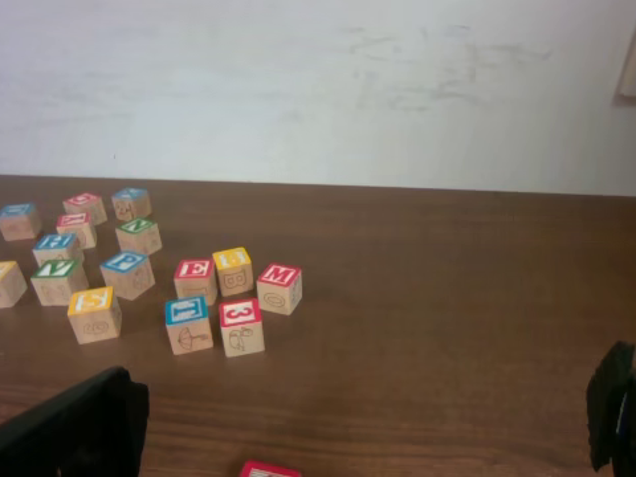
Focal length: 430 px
The camera sees the point at (66, 36) at a depth of 56.3 cm.
The camera sees the point at (542, 212) at a depth of 55.4 cm.
The camera sees the point at (566, 273) at a depth of 43.0 cm.
The camera sees the point at (628, 131) at a depth of 55.8 cm.
The camera sees the point at (51, 23) at a depth of 55.6 cm.
